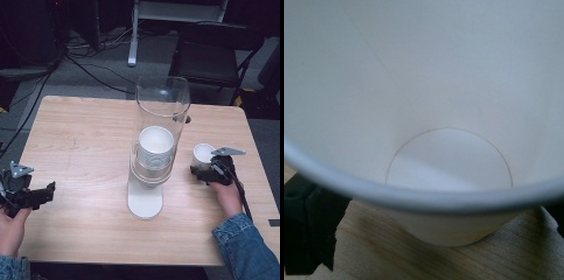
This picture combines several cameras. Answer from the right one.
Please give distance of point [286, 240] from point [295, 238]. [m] 0.002 m
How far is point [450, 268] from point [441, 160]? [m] 0.040 m
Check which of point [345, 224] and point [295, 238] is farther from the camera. point [345, 224]
